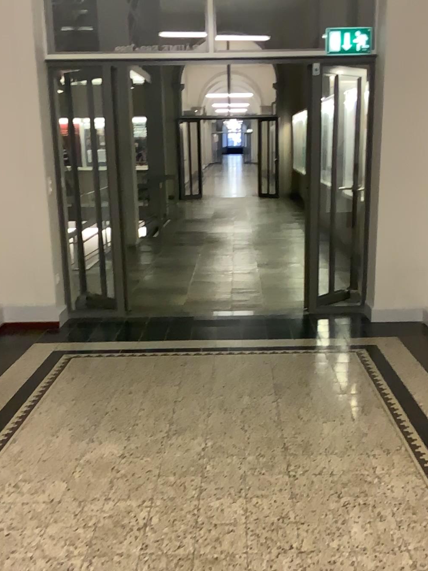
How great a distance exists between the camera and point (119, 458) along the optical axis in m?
3.28

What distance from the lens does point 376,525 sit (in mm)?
2640

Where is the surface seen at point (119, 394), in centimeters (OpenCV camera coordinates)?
(-57, 66, 410)

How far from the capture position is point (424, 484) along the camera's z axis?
2.96 m

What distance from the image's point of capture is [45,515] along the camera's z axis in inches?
109

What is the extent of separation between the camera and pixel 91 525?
2696 millimetres

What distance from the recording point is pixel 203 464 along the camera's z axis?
3200 millimetres

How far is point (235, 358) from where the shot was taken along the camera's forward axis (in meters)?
4.69

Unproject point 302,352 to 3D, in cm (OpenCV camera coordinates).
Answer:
(63, 47, 478)

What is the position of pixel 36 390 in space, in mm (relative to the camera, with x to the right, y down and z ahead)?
(-1085, 645, 4177)

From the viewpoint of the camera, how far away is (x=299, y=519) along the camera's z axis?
2.71 metres

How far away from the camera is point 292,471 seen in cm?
312
